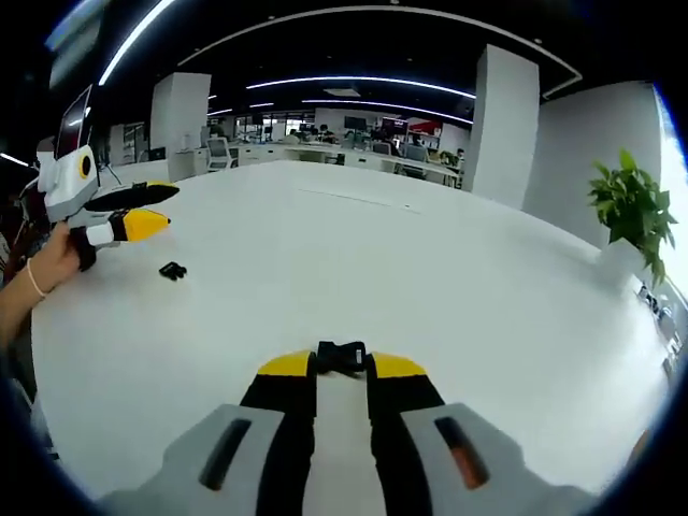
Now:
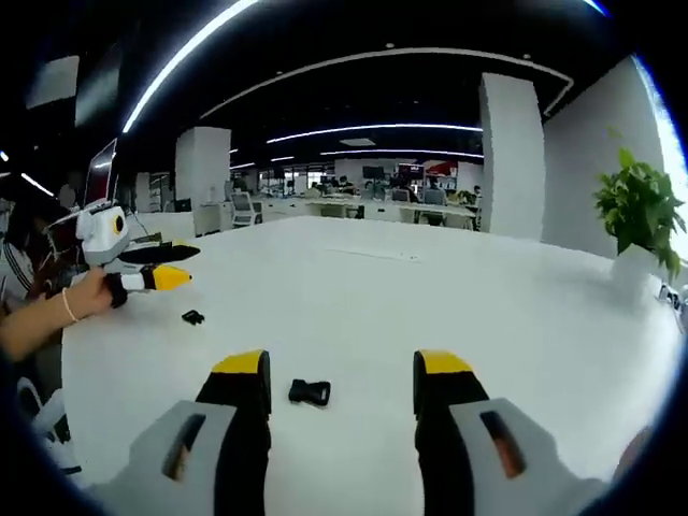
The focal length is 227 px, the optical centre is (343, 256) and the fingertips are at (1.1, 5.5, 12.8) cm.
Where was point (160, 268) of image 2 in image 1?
[132, 213]
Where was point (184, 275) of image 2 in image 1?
[161, 220]
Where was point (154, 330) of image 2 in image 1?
[129, 291]
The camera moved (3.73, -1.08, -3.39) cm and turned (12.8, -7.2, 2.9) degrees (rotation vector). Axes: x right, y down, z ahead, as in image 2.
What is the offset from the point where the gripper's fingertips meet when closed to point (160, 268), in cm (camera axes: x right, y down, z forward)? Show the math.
Same point in image 1: (132, 213)
Lens distortion: too large to triangulate
Depth by eye ≈ 21.7 cm
Right of the camera ≈ -22.9 cm
Down from the camera ≈ 1.4 cm
From the fingertips = (right, down, depth) - fingertips = (-22.9, 1.4, 21.7) - (1.1, 5.5, 12.8) = (-24.0, -4.1, 8.9) cm
Between the fingers? no
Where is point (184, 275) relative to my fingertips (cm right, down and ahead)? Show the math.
Same point in image 1: (161, 220)
Lens distortion: too large to triangulate
Depth by eye ≈ 24.2 cm
Right of the camera ≈ -20.6 cm
Down from the camera ≈ 2.5 cm
From the fingertips = (right, down, depth) - fingertips = (-20.6, 2.5, 24.2) - (1.1, 5.5, 12.8) = (-21.7, -3.0, 11.4) cm
Between the fingers? no
